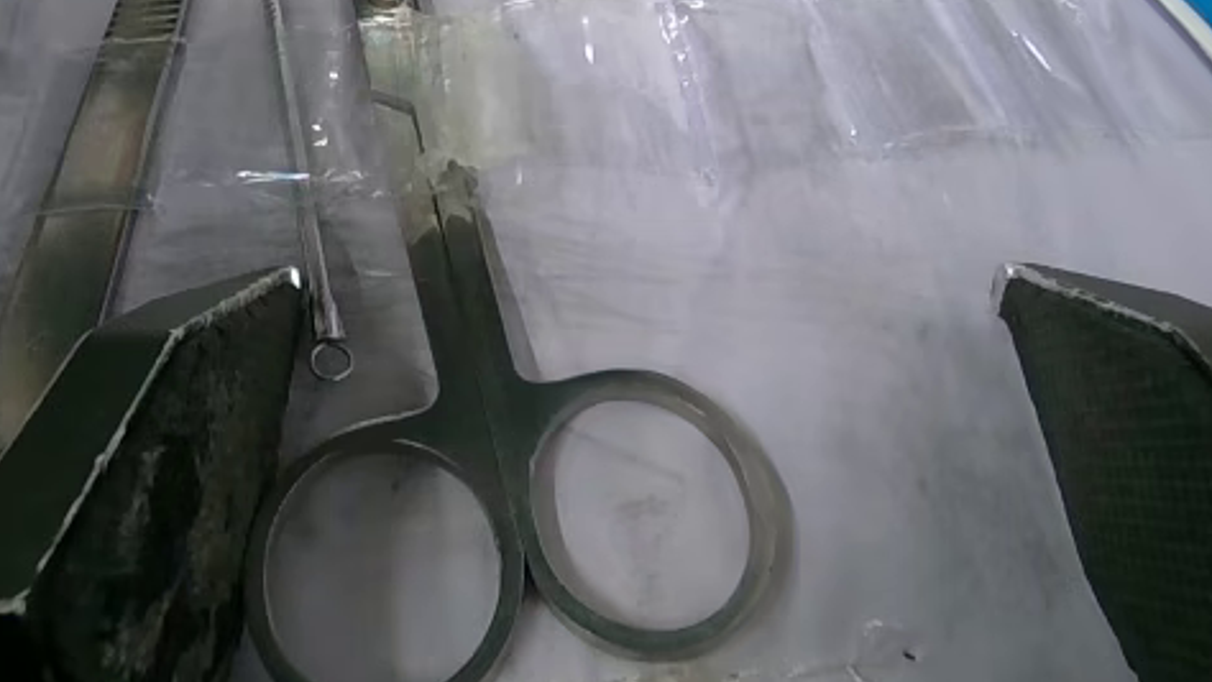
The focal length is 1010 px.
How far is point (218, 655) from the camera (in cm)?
7.7
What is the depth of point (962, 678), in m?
0.08
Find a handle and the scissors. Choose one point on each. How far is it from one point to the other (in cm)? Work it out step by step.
Handle: at (405, 438), depth ≈ 9.6 cm
Scissors: at (489, 420), depth ≈ 9.7 cm
Difference across the image ≈ 0.8 cm
Depth difference = 9.7 - 9.6 = 0.1 cm
Total distance = √(difference across the image² + depth difference²) = √(0.8² + 0.1²) = 0.8 cm
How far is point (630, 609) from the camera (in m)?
0.09
